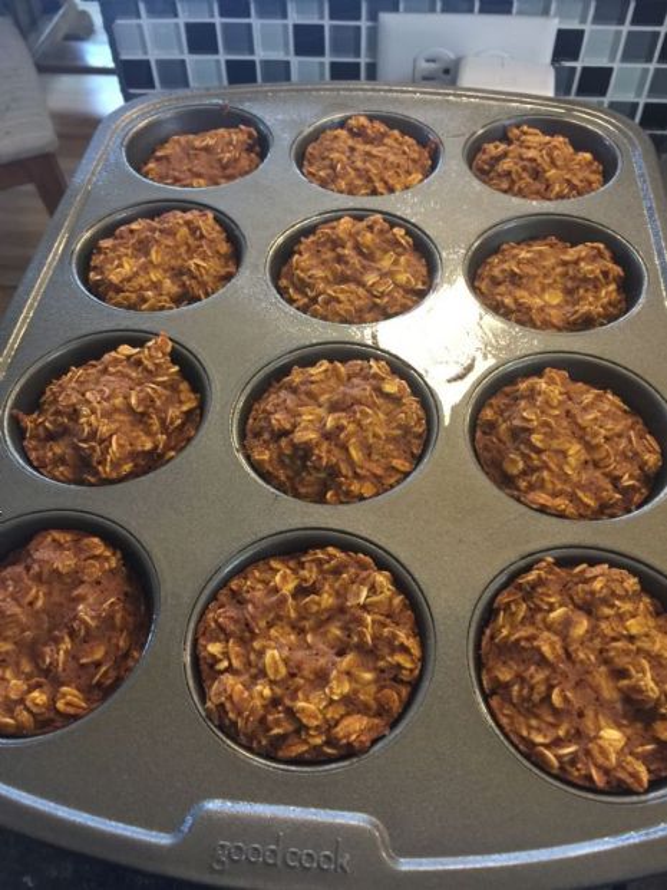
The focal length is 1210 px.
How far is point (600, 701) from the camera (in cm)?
32.5
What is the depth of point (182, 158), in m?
0.478
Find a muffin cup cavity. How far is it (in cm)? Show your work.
Location: (289, 549)
Opposite edges: (200, 597), (432, 669)
Span in pixels = sqrt((432 - 200)**2 + (669 - 597)**2) = 243 px
Real span ~ 7.0 cm
Distance from the camera = focal length * real span / span in pixels = 1210 * 7.0 / 243 = 34.9 cm
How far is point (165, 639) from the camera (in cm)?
33.4
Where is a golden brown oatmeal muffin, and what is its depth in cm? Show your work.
Location: (309, 656)
Opposite edges: (205, 691), (412, 619)
Span in pixels = sqrt((412 - 205)**2 + (691 - 619)**2) = 219 px
Real span ~ 6.1 cm
Distance from the camera = focal length * real span / span in pixels = 1210 * 6.1 / 219 = 33.7 cm
